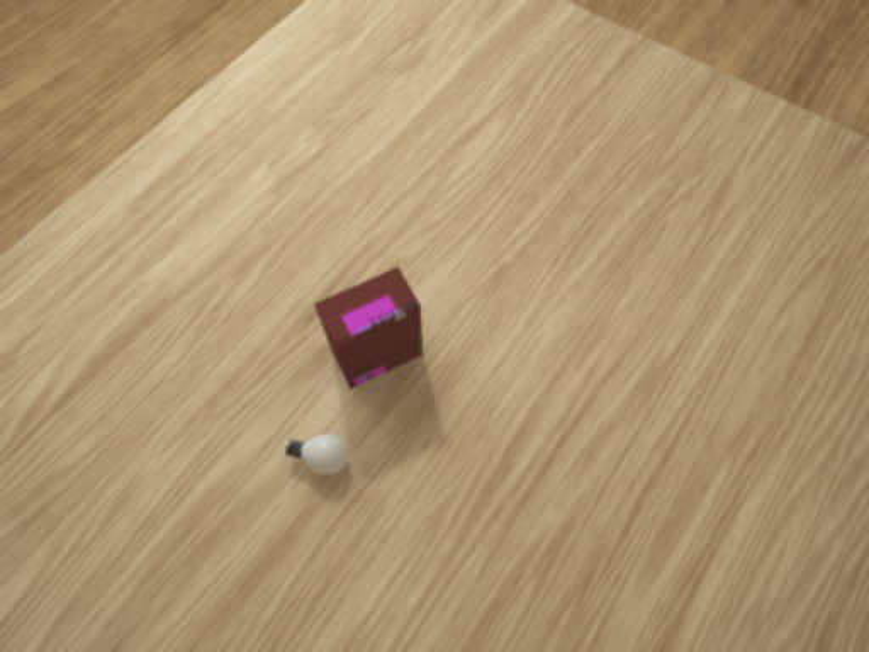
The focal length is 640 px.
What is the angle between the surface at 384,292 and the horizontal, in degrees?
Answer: 0
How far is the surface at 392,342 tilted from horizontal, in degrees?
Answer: 90
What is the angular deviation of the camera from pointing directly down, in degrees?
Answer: 26
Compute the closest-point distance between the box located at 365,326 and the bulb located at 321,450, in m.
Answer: 0.046
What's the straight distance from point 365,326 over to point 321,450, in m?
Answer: 0.105
